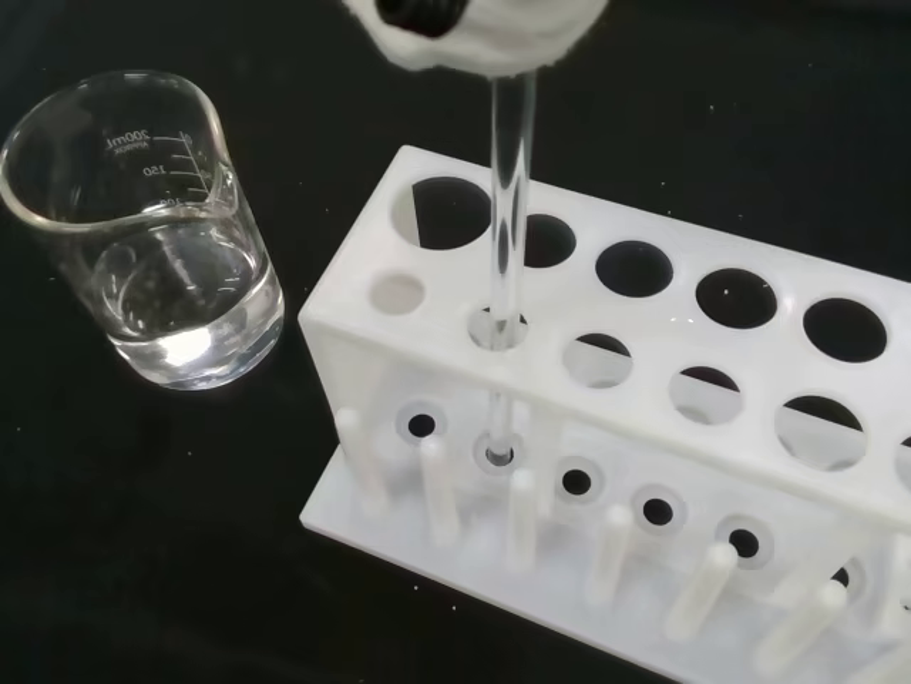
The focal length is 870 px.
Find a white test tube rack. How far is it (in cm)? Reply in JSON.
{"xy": [669, 428], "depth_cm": 21.5}
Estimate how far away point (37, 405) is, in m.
0.331
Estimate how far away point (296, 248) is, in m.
0.365
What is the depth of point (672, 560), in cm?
28.2
